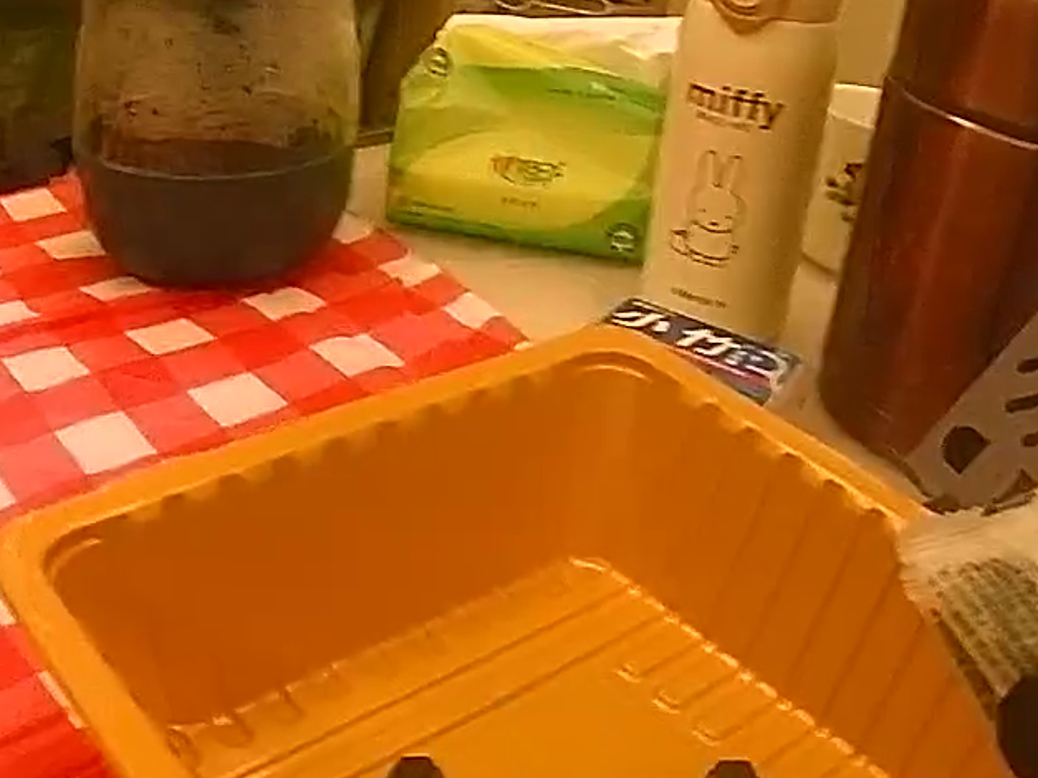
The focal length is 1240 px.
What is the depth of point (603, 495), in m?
0.39
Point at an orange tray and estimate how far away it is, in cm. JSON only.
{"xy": [571, 570], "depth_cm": 38.9}
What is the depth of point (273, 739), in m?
0.31
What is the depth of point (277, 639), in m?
0.32
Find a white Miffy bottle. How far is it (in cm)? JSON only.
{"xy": [755, 47], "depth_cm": 45.6}
